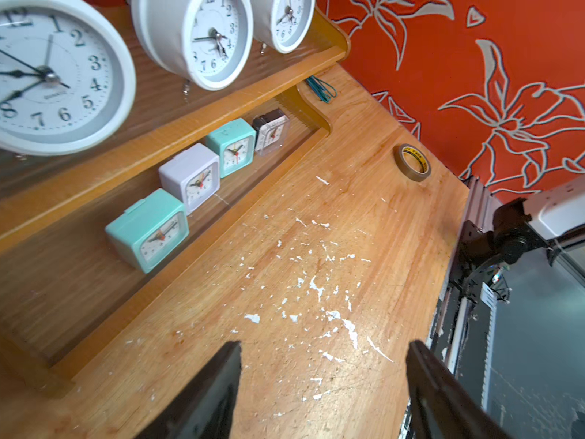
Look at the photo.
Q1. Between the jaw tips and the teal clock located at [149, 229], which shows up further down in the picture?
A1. the jaw tips

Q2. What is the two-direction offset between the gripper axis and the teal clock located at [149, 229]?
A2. left: 15.8 centimeters, then down: 2.8 centimeters

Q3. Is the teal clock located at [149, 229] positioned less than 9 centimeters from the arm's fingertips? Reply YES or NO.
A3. NO

